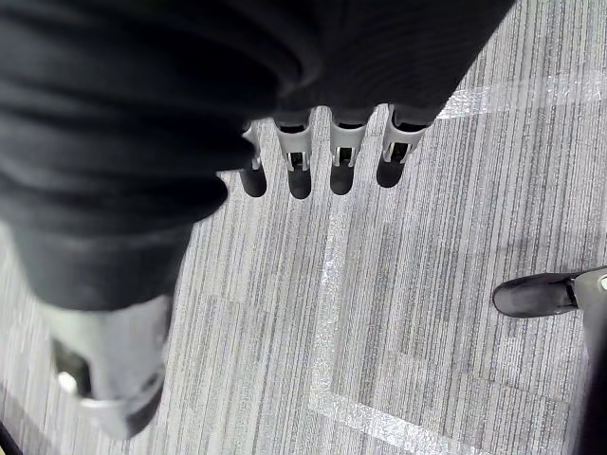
Checking: how far is the spot at pixel [125, 256] from the spot at pixel [178, 333]? Give it in cm. Number only.
=> 99.8
Which has the lower depth value, the spot at pixel [251, 172] or the spot at pixel [178, 333]?
=> spot at pixel [251, 172]
Is the spot at pixel [125, 256] nearer to the camera than the spot at pixel [204, 362], or the other way round?
=> spot at pixel [125, 256]
Give me the depth of the spot at pixel [349, 56]. Give it in cm. Number only.
=> 6.7
In this picture, how far from the camera is the spot at pixel [480, 389]? Give it in cm. Number only.
=> 53.1
depth from camera for the spot at pixel [445, 364]
Give it in cm. Number only.
=> 56.0
